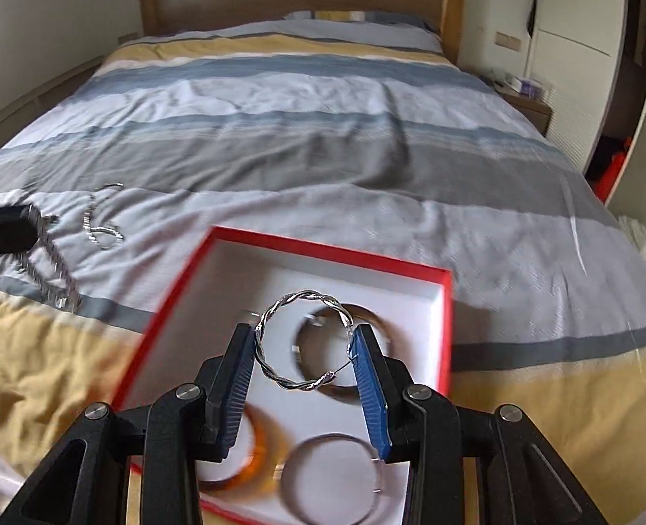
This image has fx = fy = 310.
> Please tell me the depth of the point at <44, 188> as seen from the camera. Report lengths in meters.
0.382 meters.
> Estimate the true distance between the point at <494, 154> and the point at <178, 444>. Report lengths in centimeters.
54.1 centimeters.
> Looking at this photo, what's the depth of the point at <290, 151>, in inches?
16.3 inches.
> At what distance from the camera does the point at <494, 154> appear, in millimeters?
440 millimeters.
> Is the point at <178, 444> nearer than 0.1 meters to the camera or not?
Yes.
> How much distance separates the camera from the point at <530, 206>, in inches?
13.5 inches.
